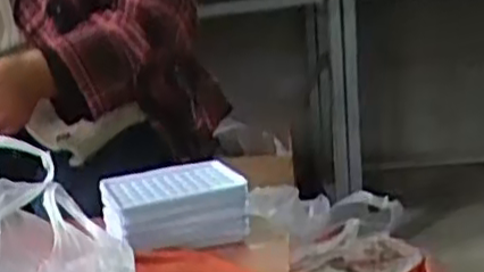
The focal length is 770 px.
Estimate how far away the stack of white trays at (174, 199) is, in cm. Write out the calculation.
Edge pixels: (103, 219), (247, 198)
True size ≈ 14.9 cm
Size in the image = √((247 - 103)² + (219 - 198)²) = 146 px
Depth = focal length · true size / size in the image = 770 · 14.9 / 146 = 78.6 cm
